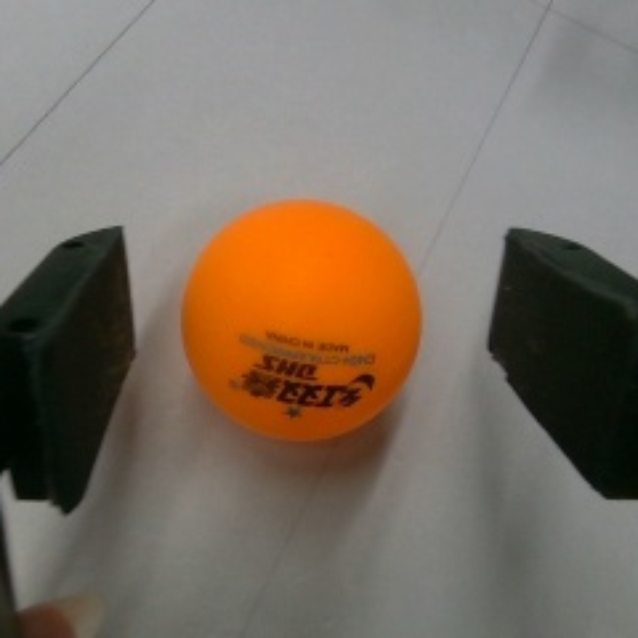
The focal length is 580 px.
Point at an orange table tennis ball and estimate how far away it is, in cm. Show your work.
Position in the image: (301, 299)
Opposite edges: (193, 276), (410, 363)
Apparent size = sqrt((410 - 193)^2 + (363 - 276)^2) = 234 px
Actual size: about 3.6 cm
Depth = focal length * actual size / apparent size = 580 * 3.6 / 234 = 8.9 cm
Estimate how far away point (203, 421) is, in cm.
11.2
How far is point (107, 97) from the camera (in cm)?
13.7
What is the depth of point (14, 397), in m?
0.067
